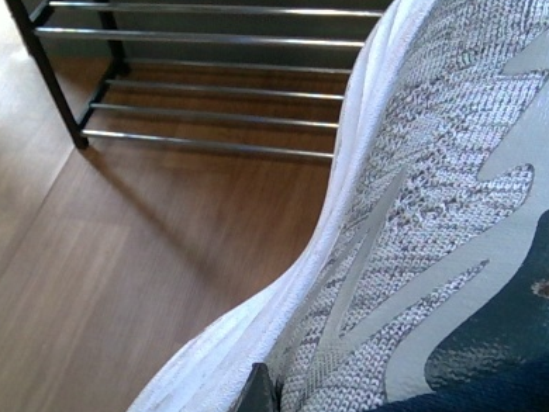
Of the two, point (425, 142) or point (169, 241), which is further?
point (169, 241)

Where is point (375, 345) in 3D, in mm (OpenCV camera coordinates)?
(13, 18, 73)

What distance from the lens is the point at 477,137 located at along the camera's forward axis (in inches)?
3.95

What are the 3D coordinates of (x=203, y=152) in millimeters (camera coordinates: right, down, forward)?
(-110, -81, 872)

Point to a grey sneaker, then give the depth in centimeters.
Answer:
(452, 193), 9.1 centimeters

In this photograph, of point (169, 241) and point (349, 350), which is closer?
point (349, 350)

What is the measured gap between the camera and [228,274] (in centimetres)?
71.0

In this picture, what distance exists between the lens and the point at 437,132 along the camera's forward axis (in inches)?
4.27

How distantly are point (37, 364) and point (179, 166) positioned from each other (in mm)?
354

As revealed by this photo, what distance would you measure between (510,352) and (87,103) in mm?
918

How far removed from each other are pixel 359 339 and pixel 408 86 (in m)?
0.076

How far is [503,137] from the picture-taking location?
0.098 metres

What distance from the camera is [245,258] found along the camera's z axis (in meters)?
0.726

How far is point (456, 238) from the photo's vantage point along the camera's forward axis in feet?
0.270

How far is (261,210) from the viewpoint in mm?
781

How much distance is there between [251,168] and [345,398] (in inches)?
30.50

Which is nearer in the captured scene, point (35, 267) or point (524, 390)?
point (524, 390)

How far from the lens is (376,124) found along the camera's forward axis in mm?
151
